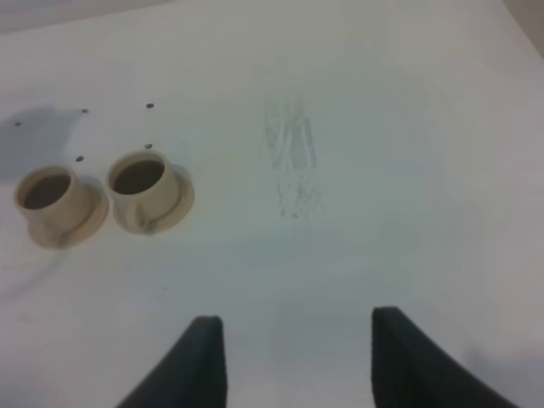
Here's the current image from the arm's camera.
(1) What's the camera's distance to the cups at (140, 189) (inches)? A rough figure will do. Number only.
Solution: 18
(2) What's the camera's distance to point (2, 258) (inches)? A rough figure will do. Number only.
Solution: 18
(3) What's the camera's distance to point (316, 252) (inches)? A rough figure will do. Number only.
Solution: 17
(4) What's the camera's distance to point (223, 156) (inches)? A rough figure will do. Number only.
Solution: 20
